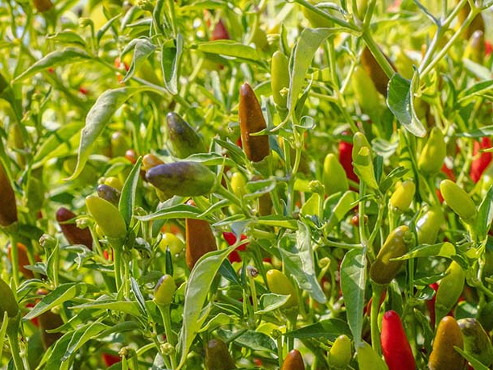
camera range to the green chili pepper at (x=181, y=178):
528 mm
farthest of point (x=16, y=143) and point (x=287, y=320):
point (x=16, y=143)
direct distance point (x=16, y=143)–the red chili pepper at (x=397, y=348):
236 mm
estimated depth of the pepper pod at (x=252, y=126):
566 mm
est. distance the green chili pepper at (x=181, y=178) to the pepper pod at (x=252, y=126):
53 mm
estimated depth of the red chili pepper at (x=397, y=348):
565 mm
